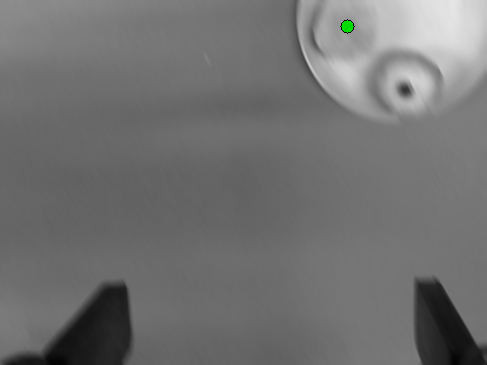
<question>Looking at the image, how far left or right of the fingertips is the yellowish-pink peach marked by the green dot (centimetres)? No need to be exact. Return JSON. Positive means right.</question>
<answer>{"right_cm": 6}</answer>
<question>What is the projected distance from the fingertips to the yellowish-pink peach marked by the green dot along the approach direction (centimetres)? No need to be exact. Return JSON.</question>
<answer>{"answer_cm": 40}</answer>
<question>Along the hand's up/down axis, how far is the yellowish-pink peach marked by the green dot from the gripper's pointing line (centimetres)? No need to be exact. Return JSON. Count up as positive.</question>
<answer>{"up_cm": 11}</answer>
